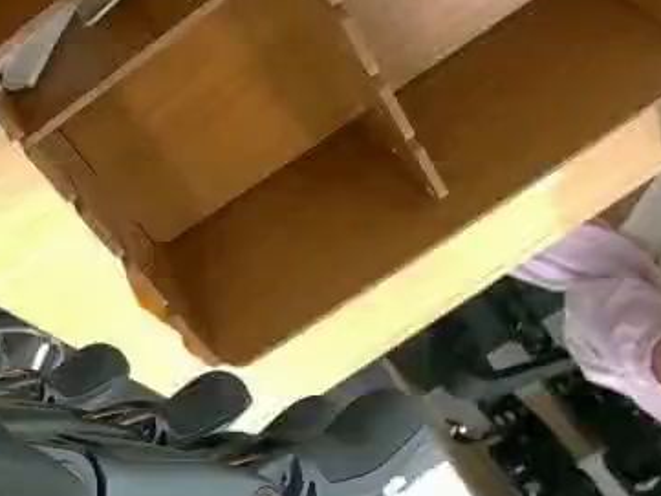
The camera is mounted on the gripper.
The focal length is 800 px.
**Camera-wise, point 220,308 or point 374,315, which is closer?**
point 220,308

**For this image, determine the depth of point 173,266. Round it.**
approx. 30 cm

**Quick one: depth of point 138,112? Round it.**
approx. 27 cm

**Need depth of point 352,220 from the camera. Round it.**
approx. 29 cm

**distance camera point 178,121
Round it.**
approx. 28 cm

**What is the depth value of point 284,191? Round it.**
approx. 30 cm

